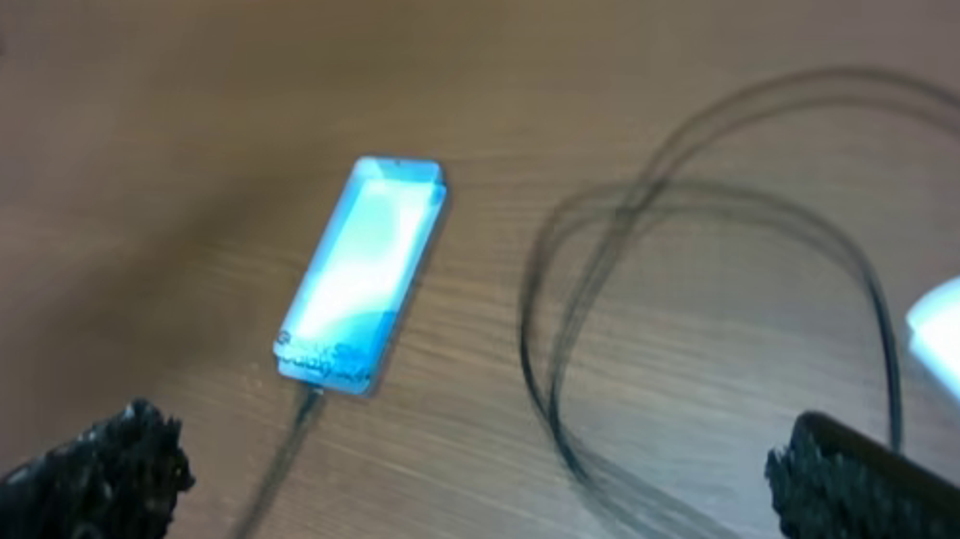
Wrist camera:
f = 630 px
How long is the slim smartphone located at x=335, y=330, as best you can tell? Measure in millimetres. 171 mm
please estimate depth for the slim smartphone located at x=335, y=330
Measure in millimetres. 398 mm
